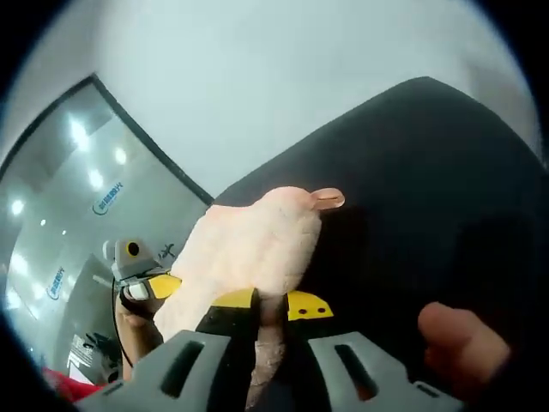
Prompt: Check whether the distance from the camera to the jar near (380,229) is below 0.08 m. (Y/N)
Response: can't see any jar

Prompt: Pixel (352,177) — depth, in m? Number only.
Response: 0.238

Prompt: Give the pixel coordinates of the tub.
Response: no tub visible

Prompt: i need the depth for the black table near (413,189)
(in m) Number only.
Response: 0.144

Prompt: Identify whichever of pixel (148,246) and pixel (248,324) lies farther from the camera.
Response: pixel (148,246)

